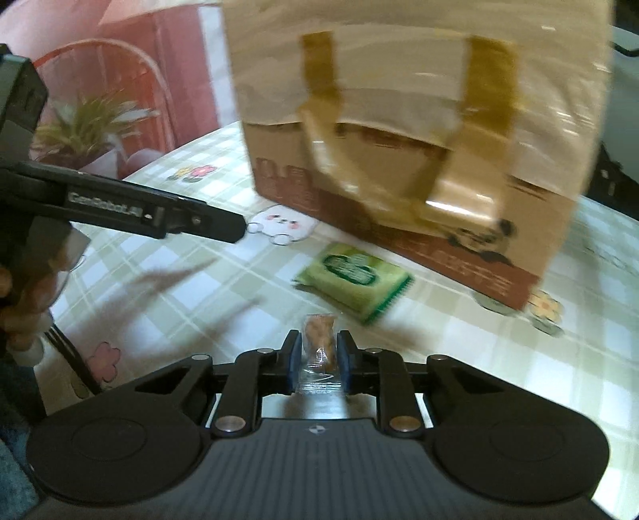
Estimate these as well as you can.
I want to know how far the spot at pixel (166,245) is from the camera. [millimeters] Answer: 272
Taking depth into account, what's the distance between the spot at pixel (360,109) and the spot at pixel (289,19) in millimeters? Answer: 85
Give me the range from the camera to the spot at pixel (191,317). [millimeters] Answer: 202
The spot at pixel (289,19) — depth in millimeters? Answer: 152
